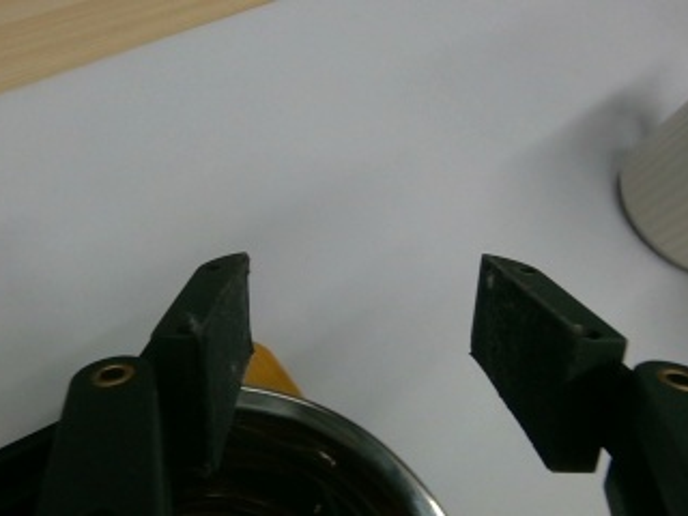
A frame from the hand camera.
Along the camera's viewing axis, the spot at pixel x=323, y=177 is 21.8 cm out.
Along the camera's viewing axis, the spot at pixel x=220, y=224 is 19.4 cm out.
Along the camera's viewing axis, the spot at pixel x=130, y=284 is 17.4 cm out.
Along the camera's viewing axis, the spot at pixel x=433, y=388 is 18.4 cm out.
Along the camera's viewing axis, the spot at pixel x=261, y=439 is 12.3 cm out.
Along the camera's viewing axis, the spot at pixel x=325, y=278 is 19.5 cm out.
